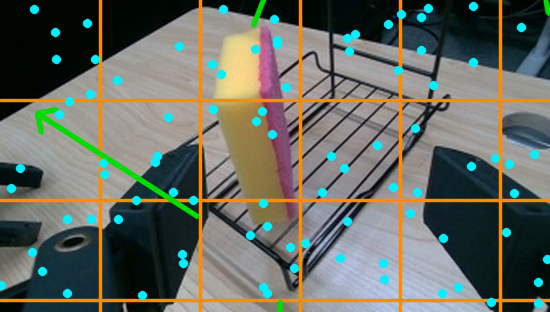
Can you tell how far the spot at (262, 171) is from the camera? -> 20.5 centimeters
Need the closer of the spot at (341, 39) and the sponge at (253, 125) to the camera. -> The sponge at (253, 125)
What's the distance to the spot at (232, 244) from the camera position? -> 28.1 centimeters
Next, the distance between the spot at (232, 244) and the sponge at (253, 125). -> 13.4 centimeters
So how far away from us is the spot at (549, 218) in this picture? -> 6.4 centimeters
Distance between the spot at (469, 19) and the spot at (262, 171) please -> 152.6 centimeters
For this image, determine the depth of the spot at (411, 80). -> 38.9 centimeters
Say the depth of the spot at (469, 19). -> 138.2 centimeters
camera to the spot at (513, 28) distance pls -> 157.7 centimeters
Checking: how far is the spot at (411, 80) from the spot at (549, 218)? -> 35.3 centimeters
